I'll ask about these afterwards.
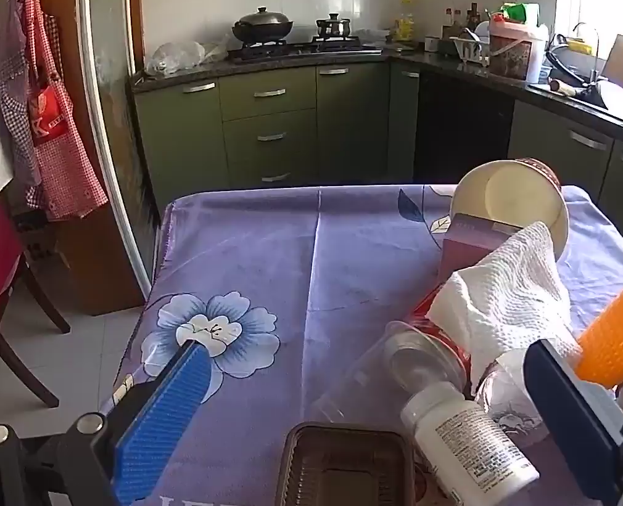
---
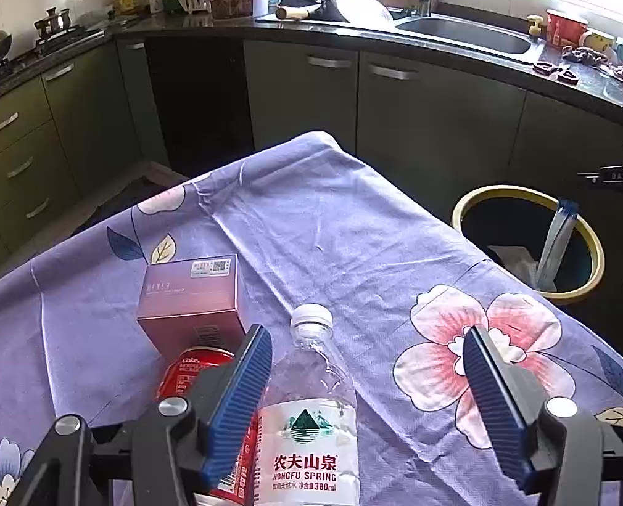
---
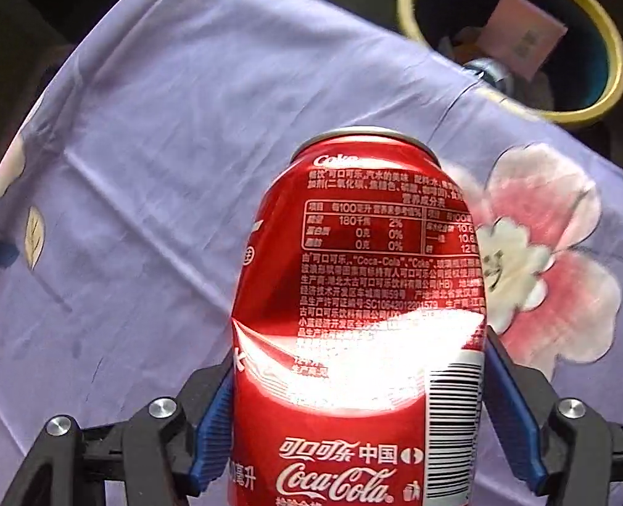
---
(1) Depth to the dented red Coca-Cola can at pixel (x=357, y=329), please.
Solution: About 8.8 cm
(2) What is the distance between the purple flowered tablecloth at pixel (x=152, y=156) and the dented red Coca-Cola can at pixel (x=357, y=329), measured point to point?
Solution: About 21.6 cm
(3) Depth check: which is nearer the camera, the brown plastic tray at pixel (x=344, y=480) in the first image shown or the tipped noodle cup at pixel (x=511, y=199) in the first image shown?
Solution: The brown plastic tray
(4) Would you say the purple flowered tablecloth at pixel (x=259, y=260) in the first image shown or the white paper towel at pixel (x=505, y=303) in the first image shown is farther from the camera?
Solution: The purple flowered tablecloth
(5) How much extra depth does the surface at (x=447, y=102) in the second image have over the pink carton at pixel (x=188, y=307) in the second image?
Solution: About 51.4 cm
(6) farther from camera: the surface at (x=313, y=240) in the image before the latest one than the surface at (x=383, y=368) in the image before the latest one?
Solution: Yep
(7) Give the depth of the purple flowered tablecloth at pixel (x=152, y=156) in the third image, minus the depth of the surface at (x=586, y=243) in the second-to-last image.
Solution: -21.2 cm
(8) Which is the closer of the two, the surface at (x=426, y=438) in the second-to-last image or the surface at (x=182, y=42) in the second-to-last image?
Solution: The surface at (x=426, y=438) in the second-to-last image
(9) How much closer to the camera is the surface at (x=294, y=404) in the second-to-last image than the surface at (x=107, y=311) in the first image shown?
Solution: 121.2 cm
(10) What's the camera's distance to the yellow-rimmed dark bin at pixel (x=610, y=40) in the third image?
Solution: About 24.7 cm
